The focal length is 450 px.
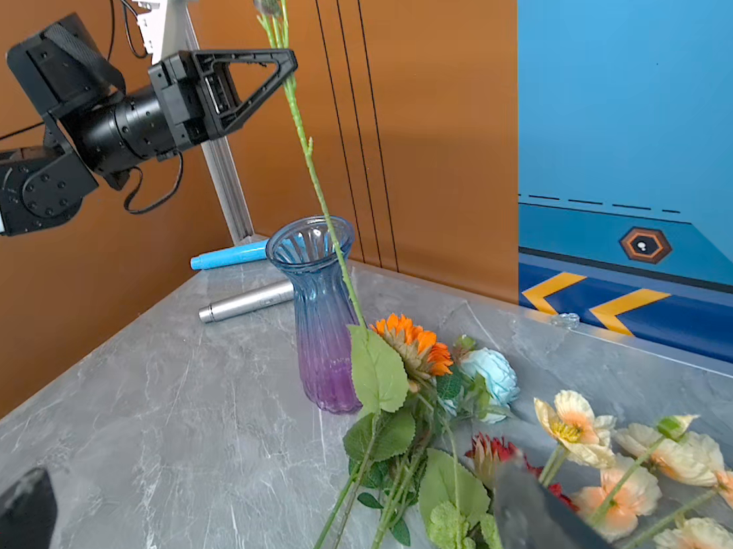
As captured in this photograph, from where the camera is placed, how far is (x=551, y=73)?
543 millimetres

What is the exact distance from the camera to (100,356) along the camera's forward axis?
73.3 centimetres

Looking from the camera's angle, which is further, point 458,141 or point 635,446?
point 458,141

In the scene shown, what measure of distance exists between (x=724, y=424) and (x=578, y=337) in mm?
153

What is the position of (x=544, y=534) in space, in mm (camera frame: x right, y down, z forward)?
(30, 42, 90)

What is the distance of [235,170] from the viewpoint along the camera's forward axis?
966 mm

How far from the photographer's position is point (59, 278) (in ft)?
2.363

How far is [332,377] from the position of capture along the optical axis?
54.9 centimetres

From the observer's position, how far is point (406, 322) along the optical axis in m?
0.514

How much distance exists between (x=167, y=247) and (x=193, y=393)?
0.376 meters

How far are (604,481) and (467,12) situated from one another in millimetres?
481

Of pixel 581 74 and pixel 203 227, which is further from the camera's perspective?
pixel 203 227

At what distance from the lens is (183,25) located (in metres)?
0.340

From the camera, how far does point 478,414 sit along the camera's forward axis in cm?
56.4

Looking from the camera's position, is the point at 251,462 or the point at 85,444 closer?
the point at 251,462

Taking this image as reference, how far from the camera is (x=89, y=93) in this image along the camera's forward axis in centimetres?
31.9

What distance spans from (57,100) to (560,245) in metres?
0.612

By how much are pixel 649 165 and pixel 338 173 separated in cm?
43.5

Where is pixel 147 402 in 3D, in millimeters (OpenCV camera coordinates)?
(-332, 182, 636)

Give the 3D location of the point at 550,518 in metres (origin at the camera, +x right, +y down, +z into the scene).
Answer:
(0.030, 0.039, 0.089)

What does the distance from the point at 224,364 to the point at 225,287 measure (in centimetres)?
20.9

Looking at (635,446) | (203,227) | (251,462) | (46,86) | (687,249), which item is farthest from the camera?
(203,227)

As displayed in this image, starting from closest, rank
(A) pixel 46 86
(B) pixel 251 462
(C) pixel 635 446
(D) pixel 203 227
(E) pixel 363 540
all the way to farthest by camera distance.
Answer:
(A) pixel 46 86, (E) pixel 363 540, (C) pixel 635 446, (B) pixel 251 462, (D) pixel 203 227
